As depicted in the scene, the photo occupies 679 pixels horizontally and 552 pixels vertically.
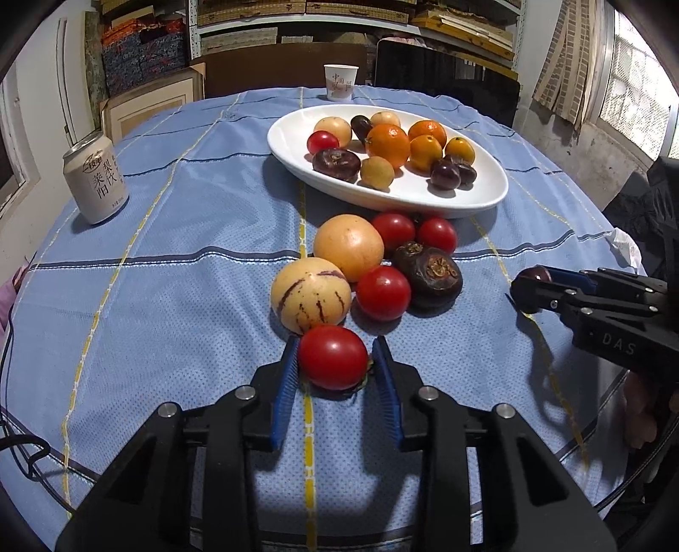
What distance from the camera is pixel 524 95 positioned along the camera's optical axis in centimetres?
106.0

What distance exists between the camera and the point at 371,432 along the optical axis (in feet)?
0.348

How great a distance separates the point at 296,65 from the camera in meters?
0.960

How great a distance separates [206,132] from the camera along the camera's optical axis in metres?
0.330

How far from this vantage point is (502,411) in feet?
0.200

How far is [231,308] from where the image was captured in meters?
0.142

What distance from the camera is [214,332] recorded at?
0.133 m

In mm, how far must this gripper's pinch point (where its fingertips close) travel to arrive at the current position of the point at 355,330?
17

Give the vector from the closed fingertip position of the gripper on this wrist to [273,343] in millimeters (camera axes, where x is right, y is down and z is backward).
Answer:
(-33, -1, -2)

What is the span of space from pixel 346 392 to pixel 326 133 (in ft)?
0.751

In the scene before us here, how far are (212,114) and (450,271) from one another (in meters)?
0.514

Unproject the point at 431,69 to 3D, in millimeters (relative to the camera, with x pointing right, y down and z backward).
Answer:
(1046, -2311, -2018)

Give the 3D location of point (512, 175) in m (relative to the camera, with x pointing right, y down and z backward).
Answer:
(0.268, -0.159, -0.307)

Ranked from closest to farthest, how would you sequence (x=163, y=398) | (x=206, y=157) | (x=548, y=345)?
(x=163, y=398)
(x=548, y=345)
(x=206, y=157)

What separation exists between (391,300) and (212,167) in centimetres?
24.6

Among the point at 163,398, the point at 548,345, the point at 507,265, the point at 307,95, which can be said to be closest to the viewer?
the point at 163,398

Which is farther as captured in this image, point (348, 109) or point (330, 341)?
point (348, 109)

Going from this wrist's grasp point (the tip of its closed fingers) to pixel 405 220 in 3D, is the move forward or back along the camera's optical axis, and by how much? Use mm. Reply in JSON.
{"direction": "forward", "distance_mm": 37}

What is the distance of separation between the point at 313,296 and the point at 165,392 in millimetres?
96

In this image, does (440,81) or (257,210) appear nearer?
(257,210)

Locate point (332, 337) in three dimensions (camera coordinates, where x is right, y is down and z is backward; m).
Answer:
(-0.002, 0.024, -0.109)

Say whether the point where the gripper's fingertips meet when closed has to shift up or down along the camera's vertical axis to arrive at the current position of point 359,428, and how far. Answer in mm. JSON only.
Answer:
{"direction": "down", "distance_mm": 34}

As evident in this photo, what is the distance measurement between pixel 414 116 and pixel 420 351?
33.5cm

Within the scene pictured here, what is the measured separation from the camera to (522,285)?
0.144 meters

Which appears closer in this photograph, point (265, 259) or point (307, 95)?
point (265, 259)

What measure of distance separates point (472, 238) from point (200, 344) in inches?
8.54

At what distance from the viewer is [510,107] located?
1160mm
